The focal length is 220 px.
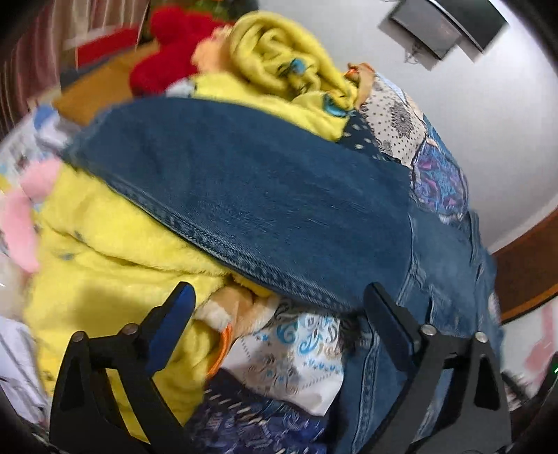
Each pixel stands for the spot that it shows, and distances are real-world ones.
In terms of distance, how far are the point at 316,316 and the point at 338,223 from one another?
83mm

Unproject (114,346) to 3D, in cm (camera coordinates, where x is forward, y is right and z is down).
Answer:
(4.9, -5.9, 4.3)

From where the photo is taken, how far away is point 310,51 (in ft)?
0.721

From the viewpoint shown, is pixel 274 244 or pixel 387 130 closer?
pixel 274 244

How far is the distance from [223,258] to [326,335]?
0.119 metres

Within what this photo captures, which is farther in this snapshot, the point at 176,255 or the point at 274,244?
the point at 274,244

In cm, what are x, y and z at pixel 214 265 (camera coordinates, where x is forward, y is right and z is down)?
(13.9, -4.4, 2.8)

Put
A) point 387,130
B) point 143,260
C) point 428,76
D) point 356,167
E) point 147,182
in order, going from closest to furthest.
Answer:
point 143,260
point 147,182
point 356,167
point 387,130
point 428,76

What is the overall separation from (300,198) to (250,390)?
16.5cm

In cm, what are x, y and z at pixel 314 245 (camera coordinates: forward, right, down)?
(15.8, 2.7, 1.5)

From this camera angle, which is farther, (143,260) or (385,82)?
(385,82)

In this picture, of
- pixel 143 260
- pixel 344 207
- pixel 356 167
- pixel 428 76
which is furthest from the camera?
pixel 428 76

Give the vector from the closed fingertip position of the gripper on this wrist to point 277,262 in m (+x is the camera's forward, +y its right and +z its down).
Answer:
(0.014, -0.001, -0.009)

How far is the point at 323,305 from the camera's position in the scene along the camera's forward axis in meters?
0.145

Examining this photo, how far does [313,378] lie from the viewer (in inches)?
5.66

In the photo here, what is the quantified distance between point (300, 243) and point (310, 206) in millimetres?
32

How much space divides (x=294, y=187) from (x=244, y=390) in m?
0.176

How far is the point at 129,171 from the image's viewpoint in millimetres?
138

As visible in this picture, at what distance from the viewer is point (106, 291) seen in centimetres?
9.6

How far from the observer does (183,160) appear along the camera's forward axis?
151mm

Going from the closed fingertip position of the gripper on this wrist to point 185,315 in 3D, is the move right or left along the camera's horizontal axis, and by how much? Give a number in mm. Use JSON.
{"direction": "left", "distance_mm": 44}

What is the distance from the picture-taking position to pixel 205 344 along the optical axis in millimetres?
136

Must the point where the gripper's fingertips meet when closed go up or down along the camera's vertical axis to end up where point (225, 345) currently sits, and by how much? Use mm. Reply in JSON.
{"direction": "down", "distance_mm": 54}

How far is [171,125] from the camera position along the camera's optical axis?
0.534 ft

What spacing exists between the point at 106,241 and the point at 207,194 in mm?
83

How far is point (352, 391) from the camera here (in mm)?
139

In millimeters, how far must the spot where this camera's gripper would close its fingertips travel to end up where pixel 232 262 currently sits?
32
